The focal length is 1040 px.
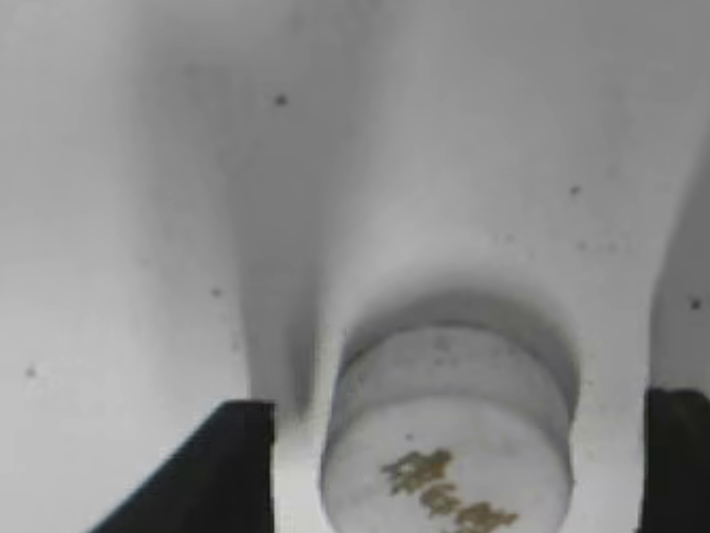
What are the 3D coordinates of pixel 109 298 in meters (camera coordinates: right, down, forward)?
(-0.028, 0.004, 0.124)

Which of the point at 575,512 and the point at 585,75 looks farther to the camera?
the point at 575,512

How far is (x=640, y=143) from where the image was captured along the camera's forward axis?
106mm

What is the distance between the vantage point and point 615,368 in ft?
0.398

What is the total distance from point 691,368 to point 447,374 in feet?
0.097

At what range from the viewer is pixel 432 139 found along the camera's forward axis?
10.9 cm

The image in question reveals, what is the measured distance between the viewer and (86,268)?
0.122m

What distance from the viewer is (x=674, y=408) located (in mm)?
109

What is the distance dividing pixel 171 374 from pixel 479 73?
5.4 centimetres

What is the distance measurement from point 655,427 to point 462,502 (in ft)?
0.081

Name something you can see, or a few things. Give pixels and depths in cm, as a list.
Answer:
- white cap (447,453): 11.7 cm

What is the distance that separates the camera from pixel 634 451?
5.02 inches

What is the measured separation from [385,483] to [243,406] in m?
0.019

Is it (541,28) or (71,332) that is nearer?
(541,28)

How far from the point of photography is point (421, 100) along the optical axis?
106 millimetres

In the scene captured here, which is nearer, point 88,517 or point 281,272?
point 281,272

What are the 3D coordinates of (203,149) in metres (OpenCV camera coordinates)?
(-0.016, -0.012, 0.112)

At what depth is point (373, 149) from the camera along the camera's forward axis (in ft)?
0.361
